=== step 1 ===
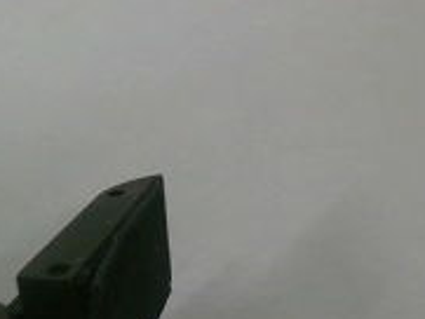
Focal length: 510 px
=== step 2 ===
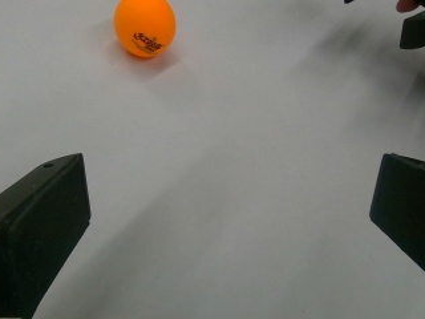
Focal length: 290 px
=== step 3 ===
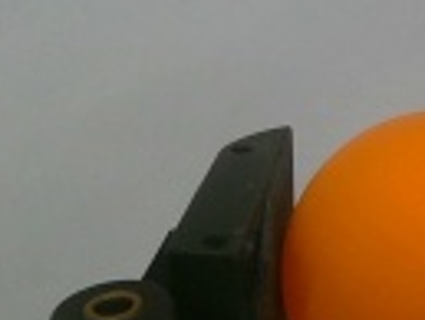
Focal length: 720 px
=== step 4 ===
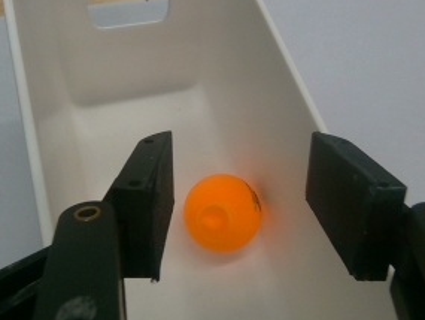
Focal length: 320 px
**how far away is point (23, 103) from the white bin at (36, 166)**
Estimated: 2 centimetres.

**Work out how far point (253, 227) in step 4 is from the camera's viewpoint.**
It's roughly 17 centimetres from the lens.

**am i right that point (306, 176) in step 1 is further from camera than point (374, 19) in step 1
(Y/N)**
N.

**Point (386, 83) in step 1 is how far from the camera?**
The depth is 19 centimetres.

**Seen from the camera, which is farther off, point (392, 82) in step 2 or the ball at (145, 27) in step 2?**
Point (392, 82) in step 2 is deeper.

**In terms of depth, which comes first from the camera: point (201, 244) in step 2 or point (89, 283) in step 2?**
The closer one is point (89, 283) in step 2.

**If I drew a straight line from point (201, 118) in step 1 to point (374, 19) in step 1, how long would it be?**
Around 9 centimetres.

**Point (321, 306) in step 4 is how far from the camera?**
14 centimetres, roughly.

